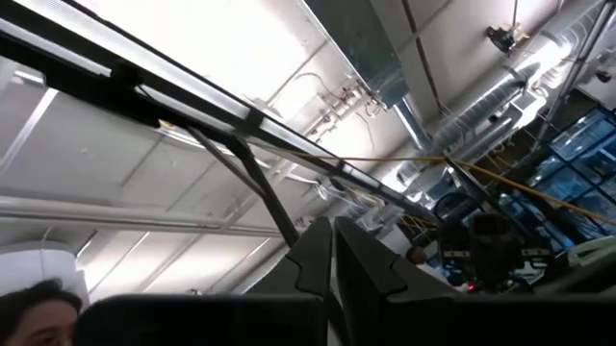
**Question:** Let me know how far beyond pixel column 310, row 164 pixel column 203, row 199 sits along the viewing direction.
**Answer:** 96 centimetres behind.

**Question:** Which object lies further away from the lens, pixel column 545, row 82 or pixel column 354, row 139?
**Answer:** The more distant is pixel column 545, row 82.

**Question:** Check if pixel column 511, row 93 is closer to camera than pixel column 323, row 129. Answer yes or no.
**Answer:** No.

**Question:** How much distance separates the camera from pixel column 113, row 187?
**Answer:** 267 centimetres from the camera.

